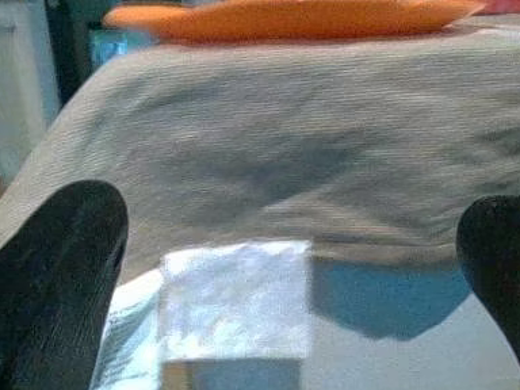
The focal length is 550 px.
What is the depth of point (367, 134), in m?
0.232
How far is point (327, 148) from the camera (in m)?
0.236
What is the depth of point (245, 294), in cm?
25.5
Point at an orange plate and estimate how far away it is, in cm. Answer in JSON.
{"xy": [274, 15], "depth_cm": 23.1}
